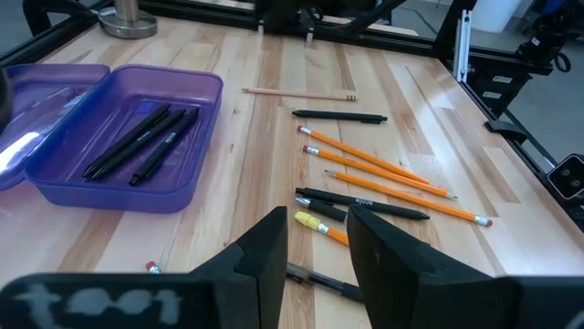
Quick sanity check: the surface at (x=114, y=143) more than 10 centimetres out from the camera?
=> Yes
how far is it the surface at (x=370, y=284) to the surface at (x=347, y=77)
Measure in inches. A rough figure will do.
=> ~20 inches
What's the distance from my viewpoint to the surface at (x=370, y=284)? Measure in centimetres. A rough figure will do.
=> ~8 centimetres
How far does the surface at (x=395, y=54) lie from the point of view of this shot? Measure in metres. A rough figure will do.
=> ~0.66 metres
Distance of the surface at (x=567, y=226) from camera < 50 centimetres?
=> Yes
